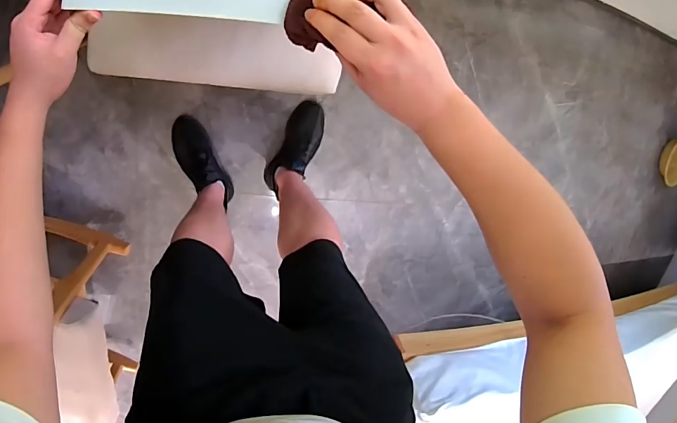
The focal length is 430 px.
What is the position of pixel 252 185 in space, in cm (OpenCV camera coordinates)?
(-25.3, -7.5, 125.1)

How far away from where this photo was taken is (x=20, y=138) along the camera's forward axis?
316 mm

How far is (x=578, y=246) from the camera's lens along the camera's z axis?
33.1cm

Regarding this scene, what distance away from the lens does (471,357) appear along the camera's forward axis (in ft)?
4.155

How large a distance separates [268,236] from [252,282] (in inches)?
8.71

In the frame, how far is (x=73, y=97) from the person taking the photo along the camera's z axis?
1.035 meters

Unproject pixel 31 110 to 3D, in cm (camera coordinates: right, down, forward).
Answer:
(-28.2, -8.3, 31.8)

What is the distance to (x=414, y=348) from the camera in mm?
1322

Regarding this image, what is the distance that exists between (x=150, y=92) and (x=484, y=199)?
3.243 feet

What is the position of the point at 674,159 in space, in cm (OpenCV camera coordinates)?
(168.5, -14.8, 165.6)

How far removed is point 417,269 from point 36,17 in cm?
147.8

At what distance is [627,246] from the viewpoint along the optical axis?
194.5cm

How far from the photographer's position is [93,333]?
947 millimetres

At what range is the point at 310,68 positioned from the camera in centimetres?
73.7

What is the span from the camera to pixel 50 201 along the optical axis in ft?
3.893

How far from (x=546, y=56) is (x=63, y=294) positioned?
1625mm

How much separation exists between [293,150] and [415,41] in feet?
2.687
